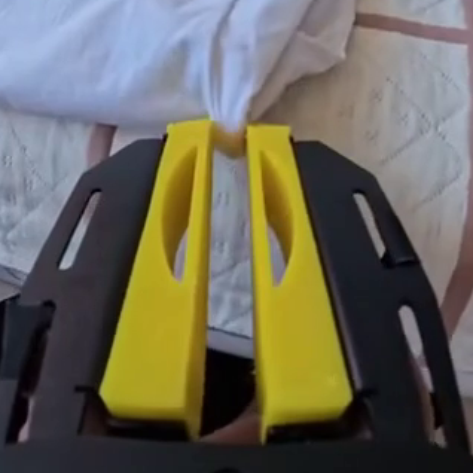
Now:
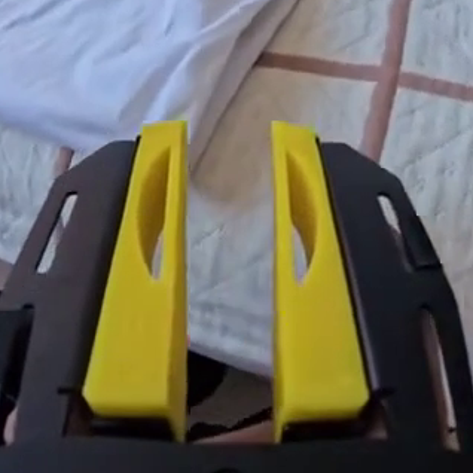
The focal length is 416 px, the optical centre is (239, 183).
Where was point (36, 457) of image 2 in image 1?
on the gripper
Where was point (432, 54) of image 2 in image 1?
out of view
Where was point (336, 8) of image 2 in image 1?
out of view
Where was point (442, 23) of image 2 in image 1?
out of view
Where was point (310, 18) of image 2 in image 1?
out of view
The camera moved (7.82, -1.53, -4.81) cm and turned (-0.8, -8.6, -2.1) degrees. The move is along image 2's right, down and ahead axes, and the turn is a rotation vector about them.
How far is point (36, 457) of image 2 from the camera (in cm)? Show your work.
In image 1: it moves with the camera, so can't triangulate
Estimated depth ≈ 4.7 cm
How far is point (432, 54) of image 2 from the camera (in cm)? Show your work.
In image 1: out of view, so can't triangulate
Estimated depth ≈ 22.9 cm
